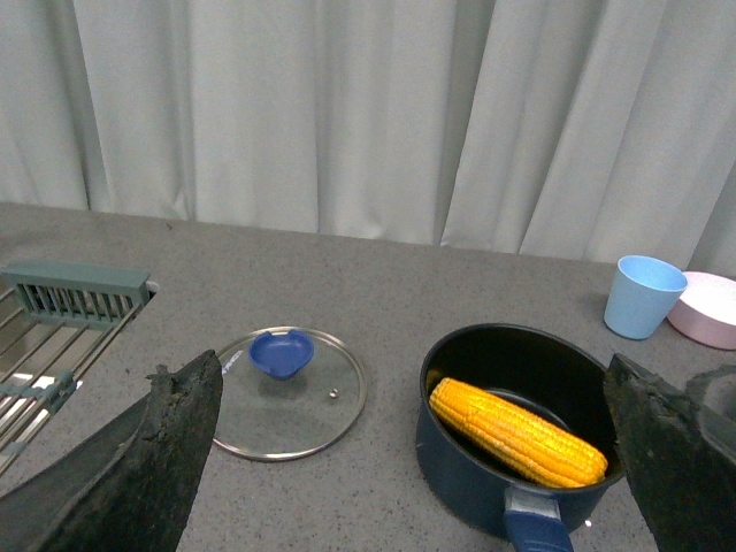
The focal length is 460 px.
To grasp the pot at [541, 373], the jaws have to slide right.
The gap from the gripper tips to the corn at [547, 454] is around 0.286m.
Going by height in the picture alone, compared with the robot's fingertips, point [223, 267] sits higher.
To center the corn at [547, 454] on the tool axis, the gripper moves 0.123m right and 0.211m down.
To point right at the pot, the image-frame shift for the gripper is down.
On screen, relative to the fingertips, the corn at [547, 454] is lower.
